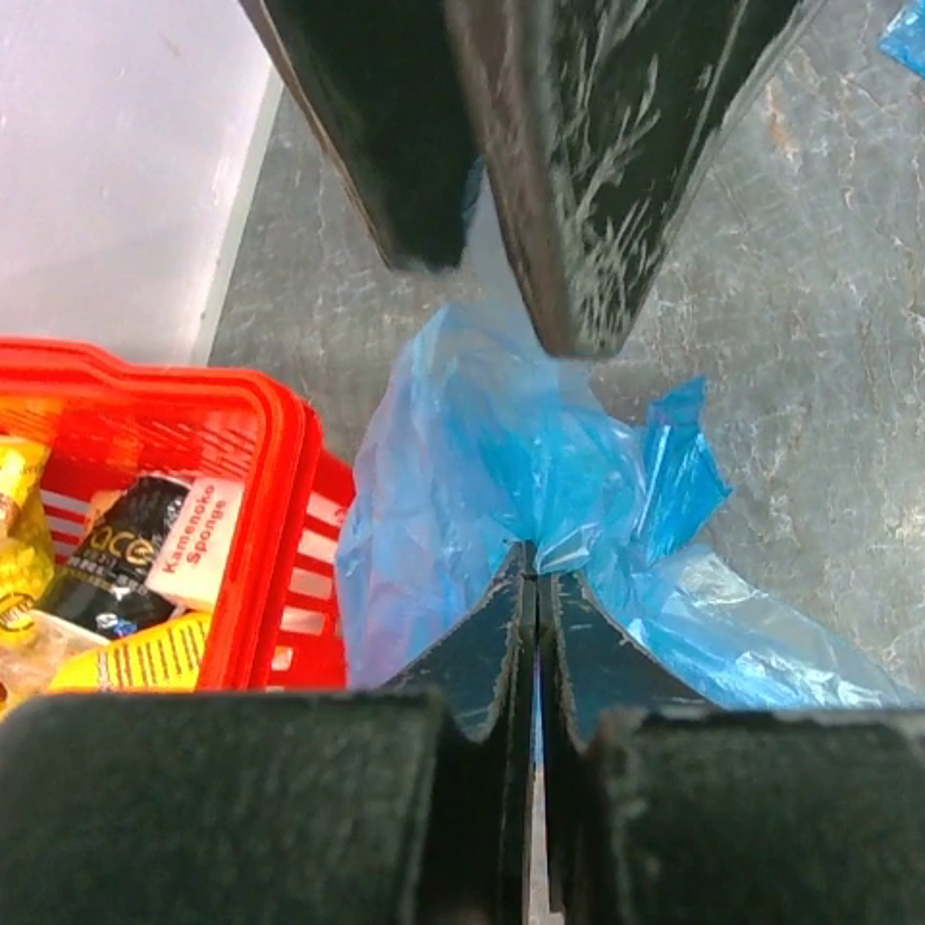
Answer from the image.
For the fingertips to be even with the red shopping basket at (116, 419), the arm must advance 15.7 cm.
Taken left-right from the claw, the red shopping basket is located 19.5 cm left.
